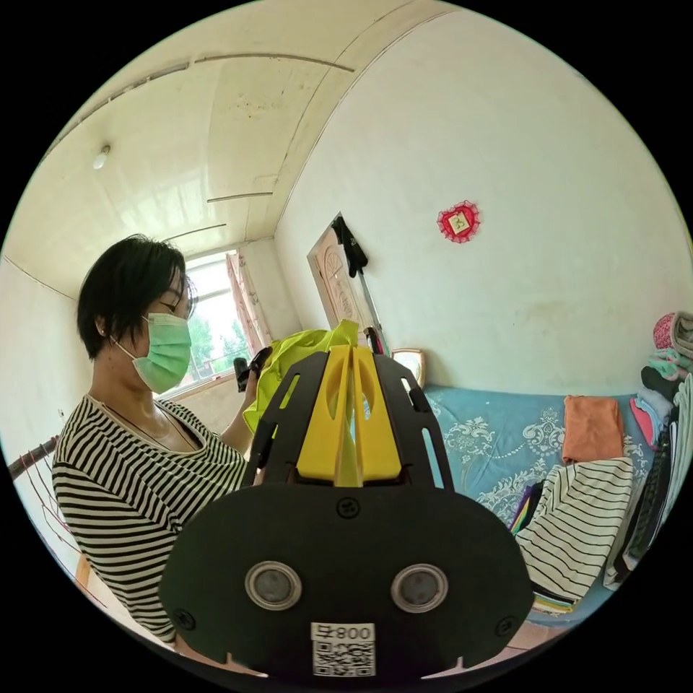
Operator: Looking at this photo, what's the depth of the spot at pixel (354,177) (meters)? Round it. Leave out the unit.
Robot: 1.5
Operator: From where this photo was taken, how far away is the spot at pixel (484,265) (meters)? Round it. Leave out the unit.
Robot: 1.0
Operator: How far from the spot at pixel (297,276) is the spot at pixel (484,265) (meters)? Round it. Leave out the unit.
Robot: 3.2
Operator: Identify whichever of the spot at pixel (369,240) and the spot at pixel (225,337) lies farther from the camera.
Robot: spot at pixel (225,337)
